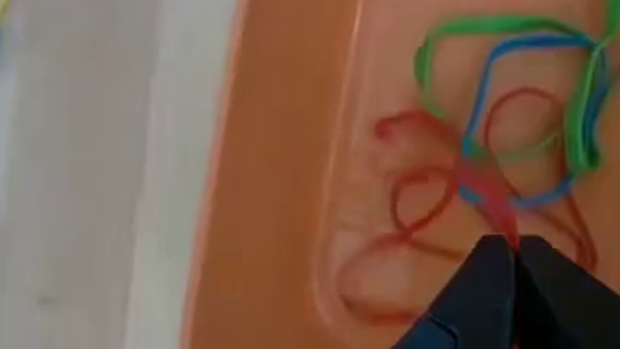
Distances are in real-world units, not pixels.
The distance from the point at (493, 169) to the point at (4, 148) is 0.174 m.
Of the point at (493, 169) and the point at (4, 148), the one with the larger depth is the point at (4, 148).
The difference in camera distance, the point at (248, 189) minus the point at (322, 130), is -0.045 m.
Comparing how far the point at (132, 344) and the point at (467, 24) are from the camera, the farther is the point at (132, 344).
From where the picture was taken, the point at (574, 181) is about 0.206 m away.
